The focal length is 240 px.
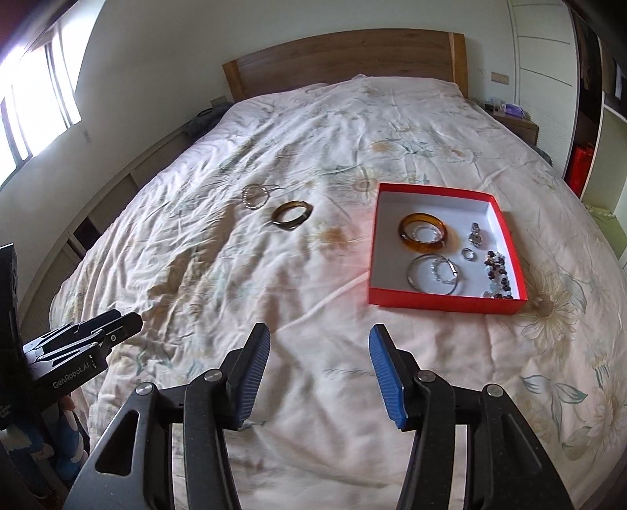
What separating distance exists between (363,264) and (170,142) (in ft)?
6.599

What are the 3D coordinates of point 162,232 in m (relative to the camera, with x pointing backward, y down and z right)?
(-0.475, -0.081, -0.369)

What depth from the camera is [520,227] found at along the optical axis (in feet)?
0.979

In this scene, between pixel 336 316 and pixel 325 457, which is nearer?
pixel 325 457

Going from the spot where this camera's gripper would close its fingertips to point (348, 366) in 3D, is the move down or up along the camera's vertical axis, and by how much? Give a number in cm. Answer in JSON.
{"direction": "down", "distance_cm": 7.0}

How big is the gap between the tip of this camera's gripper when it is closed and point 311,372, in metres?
0.147

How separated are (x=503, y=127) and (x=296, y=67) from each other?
1.467 m

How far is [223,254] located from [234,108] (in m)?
1.447

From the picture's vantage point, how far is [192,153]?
39.81 inches

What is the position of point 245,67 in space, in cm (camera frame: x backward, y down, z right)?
(-137.5, -159.8, -59.5)

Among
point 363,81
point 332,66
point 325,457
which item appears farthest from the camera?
point 332,66

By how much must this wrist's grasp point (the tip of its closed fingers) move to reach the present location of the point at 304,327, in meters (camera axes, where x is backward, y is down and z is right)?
(-0.162, 0.038, -0.020)

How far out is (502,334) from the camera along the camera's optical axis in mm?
219

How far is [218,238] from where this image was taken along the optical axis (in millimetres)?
440

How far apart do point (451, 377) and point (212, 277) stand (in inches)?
14.75

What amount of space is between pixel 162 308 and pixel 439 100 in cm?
140.5

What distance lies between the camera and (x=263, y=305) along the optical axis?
0.318m

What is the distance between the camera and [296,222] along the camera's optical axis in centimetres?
41.5

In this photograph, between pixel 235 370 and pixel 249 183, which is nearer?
pixel 235 370

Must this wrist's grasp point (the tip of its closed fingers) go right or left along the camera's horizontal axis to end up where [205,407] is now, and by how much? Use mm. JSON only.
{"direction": "left", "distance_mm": 36}

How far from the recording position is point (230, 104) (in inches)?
63.88

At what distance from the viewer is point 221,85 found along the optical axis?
1521 mm

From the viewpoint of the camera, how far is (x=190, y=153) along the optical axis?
103.6 centimetres

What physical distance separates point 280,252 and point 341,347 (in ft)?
0.608

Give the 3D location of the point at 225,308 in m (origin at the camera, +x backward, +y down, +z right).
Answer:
(-0.333, 0.060, -0.138)

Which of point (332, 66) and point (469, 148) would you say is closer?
point (469, 148)

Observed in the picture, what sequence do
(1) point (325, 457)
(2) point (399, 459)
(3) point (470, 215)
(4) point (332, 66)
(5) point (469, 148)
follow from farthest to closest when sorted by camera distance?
(4) point (332, 66), (5) point (469, 148), (3) point (470, 215), (1) point (325, 457), (2) point (399, 459)
